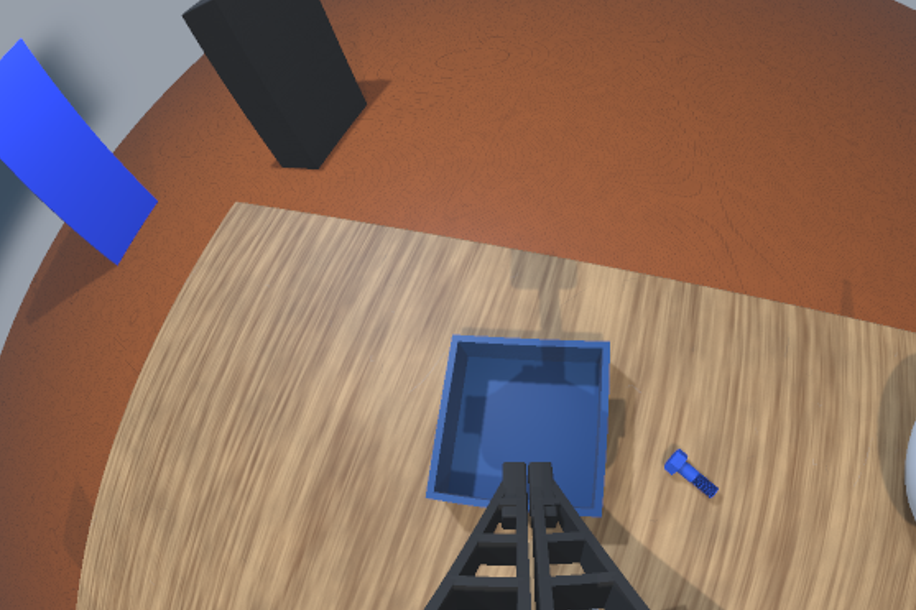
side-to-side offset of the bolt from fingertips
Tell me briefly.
Should be 117 millimeters to the right.
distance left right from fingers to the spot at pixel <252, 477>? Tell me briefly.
230 millimeters to the left, roughly.
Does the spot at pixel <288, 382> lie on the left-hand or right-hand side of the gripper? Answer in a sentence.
I'm going with left.
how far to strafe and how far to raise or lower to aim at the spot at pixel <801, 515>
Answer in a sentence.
210 millimeters to the right and 122 millimeters down should do it.
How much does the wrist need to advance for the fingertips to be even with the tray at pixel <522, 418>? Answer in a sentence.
The tray is 130 millimeters ahead.
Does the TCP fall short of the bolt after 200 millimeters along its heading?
no
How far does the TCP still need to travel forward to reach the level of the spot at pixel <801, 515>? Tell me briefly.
Still 38 millimeters.
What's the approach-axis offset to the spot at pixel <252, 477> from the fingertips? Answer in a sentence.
The spot at pixel <252, 477> is 105 millimeters ahead.
